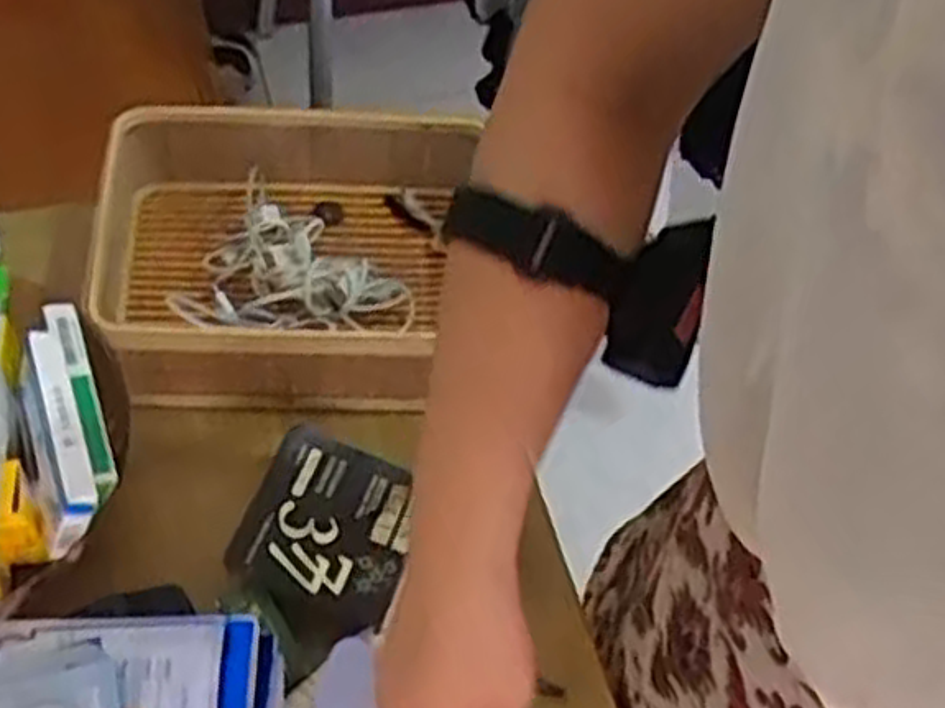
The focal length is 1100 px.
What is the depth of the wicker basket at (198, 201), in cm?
79.0
